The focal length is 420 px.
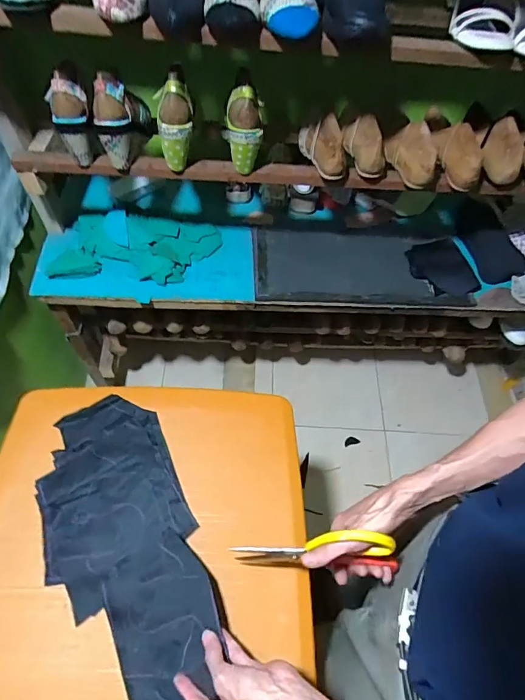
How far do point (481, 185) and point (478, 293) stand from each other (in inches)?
11.41

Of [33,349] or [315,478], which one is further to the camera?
[315,478]

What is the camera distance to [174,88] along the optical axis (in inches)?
28.14

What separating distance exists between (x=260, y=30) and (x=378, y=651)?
0.866 meters

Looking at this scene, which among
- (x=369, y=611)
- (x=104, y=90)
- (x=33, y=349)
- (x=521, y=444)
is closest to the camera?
(x=521, y=444)

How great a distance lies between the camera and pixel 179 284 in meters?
1.004

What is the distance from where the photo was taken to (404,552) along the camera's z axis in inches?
22.21

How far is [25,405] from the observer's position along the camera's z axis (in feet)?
2.324

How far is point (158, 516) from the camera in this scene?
24.60 inches

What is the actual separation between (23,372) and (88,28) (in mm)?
799

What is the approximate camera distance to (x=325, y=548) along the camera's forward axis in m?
0.485

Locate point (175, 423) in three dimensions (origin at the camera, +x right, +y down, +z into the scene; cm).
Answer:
(-14.8, 12.5, 71.6)

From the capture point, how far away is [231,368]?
163.9cm

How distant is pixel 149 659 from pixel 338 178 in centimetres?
85.7

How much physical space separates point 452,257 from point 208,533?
0.896 meters

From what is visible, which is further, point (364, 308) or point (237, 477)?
point (364, 308)

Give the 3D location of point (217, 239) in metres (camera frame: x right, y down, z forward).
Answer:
(-0.118, -0.290, 1.101)

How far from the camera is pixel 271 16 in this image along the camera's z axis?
60.1cm

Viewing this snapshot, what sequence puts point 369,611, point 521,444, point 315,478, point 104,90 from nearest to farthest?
point 521,444 < point 369,611 < point 104,90 < point 315,478

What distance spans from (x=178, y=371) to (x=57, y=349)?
48.6 cm

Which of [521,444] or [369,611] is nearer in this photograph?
[521,444]

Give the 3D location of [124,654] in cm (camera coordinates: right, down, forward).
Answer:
(-17.9, 39.3, 54.4)

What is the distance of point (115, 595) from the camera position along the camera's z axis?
573mm
